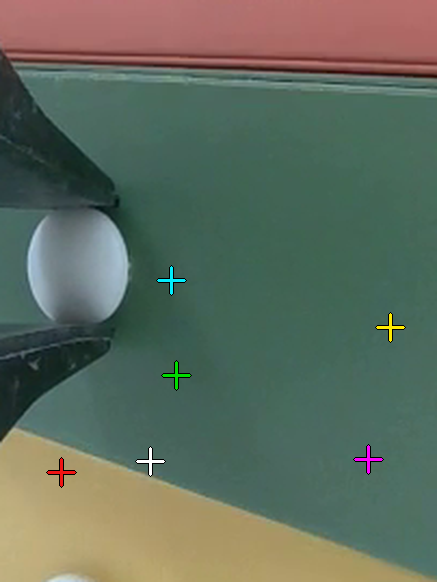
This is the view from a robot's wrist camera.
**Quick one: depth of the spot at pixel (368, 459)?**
12.3 cm

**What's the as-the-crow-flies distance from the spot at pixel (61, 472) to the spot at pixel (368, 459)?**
7.6 cm

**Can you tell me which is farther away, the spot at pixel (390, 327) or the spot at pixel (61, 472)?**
The spot at pixel (61, 472)

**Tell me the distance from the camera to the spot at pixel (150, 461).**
14.3 cm

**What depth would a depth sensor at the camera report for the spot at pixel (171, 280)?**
14.1 cm

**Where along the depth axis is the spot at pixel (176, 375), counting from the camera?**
14.0 cm

